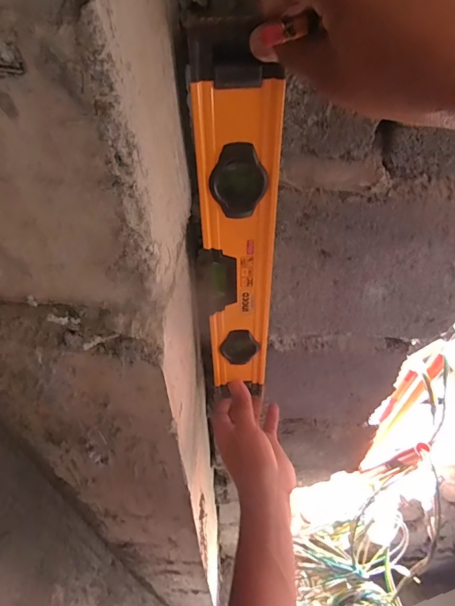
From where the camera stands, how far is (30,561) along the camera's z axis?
39.0 cm

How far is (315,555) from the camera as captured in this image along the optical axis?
0.768 m

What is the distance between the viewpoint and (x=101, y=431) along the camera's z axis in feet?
1.070

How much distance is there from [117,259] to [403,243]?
27.1 cm

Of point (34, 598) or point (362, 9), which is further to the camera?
point (34, 598)

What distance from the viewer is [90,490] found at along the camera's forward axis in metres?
0.431

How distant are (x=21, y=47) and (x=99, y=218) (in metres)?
0.067

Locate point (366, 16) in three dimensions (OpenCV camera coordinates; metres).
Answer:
(0.058, -0.121, 0.166)

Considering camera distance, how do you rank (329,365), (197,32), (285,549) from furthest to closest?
1. (329,365)
2. (285,549)
3. (197,32)

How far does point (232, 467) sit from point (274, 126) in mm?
349

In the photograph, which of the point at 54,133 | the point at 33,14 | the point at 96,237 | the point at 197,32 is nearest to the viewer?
the point at 33,14

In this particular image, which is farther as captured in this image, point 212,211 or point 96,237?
point 212,211

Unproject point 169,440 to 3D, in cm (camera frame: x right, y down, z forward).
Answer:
(-4.8, 11.2, 32.3)

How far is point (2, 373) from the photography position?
0.915 feet

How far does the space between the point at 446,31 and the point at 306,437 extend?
1.967ft

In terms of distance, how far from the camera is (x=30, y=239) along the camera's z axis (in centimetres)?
18.9

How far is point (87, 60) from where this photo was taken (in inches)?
5.12

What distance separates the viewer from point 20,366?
0.268 meters

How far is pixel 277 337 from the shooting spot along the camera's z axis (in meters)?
0.473

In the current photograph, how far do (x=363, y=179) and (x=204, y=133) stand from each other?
0.435 ft

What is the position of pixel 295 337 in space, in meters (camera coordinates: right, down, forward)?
(0.083, 0.042, 0.478)

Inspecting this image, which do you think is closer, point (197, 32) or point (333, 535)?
point (197, 32)

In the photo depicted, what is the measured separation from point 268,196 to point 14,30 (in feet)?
0.667
